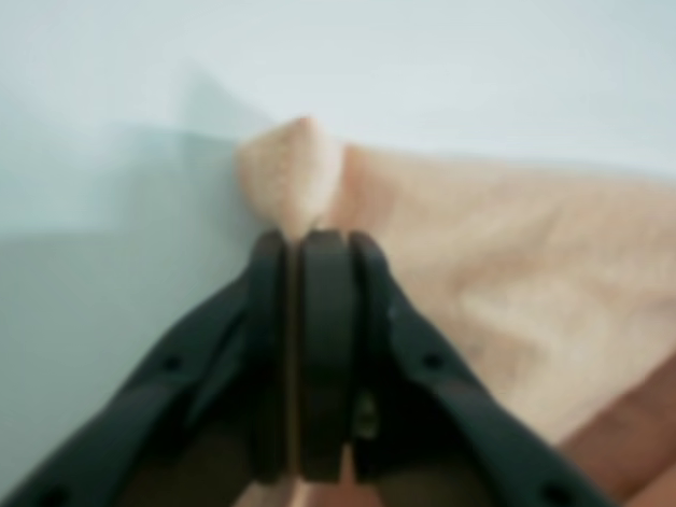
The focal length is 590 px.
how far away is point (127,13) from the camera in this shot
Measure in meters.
0.124 m

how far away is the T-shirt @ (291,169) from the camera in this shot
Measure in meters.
0.125 m

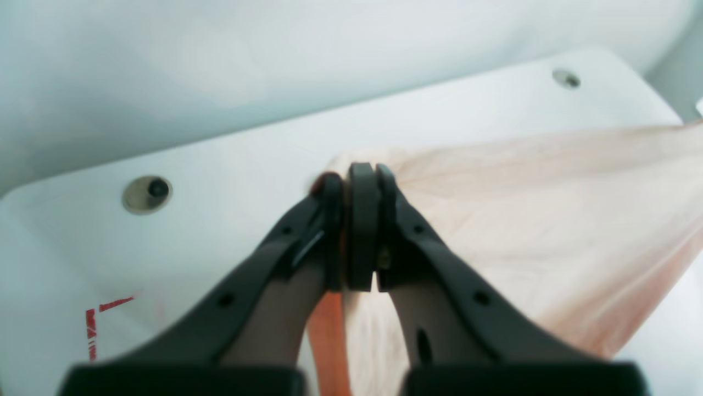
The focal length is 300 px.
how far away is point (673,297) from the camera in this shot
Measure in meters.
0.404 m

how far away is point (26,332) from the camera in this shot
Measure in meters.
0.363 m

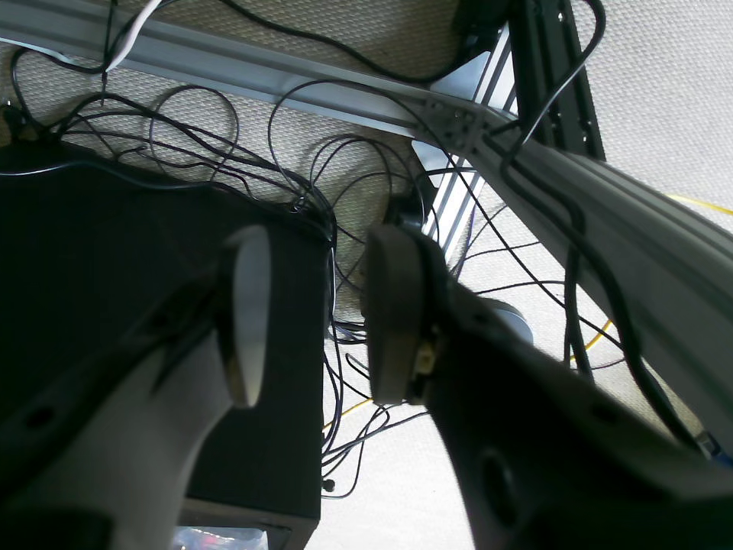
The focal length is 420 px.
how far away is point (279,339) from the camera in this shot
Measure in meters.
0.401 m

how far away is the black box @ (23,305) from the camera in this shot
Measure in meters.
0.324 m

